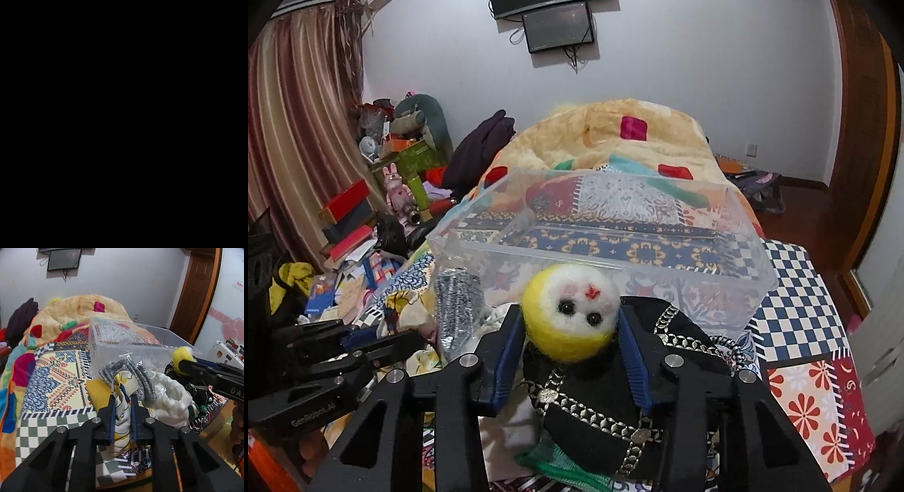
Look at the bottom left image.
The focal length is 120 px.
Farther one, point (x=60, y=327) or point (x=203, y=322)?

Point (x=203, y=322)

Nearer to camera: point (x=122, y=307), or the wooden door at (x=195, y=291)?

Point (x=122, y=307)

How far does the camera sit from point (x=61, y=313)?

0.616 metres

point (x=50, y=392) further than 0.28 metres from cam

Nope

